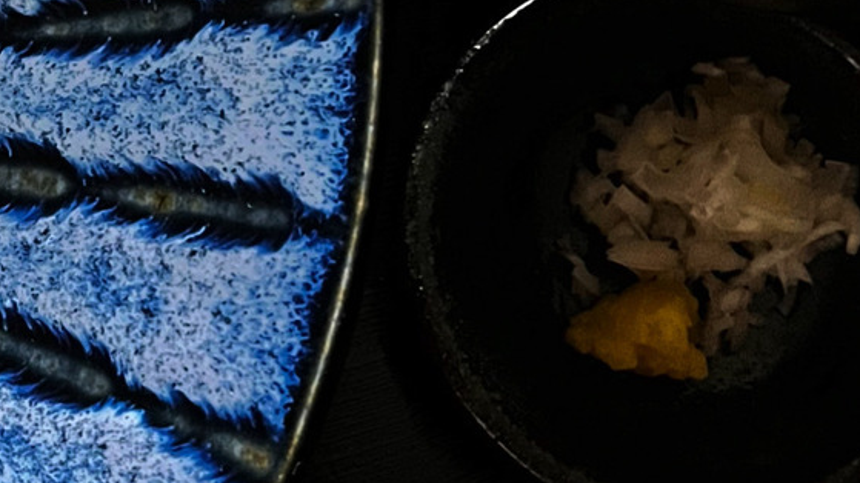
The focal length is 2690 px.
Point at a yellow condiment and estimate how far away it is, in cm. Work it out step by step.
Location: (642, 331)
Endpoints: (568, 323), (702, 349)
Size in pixels = sqrt((702 - 568)**2 + (349 - 323)**2) = 136 px
Real size ~ 2.2 cm
Distance from the camera = focal length * real size / size in pixels = 2690 * 2.2 / 136 = 43.5 cm
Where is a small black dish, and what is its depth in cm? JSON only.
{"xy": [756, 393], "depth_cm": 45.0}
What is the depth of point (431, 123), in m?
0.445
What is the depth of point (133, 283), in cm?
39.6
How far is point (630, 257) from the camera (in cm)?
44.5
